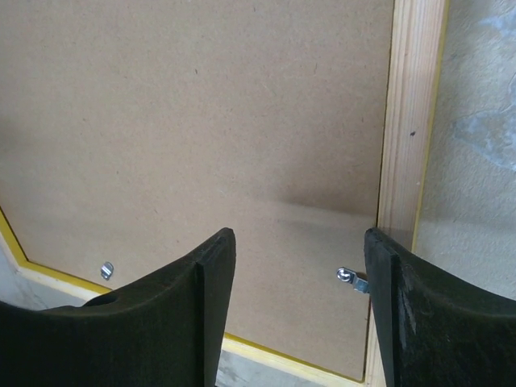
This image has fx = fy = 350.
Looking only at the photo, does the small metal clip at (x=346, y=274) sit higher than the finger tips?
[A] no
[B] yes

[A]

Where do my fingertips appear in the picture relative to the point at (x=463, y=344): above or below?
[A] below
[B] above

[B]

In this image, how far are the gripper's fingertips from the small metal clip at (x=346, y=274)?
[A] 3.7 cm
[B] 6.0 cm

[A]

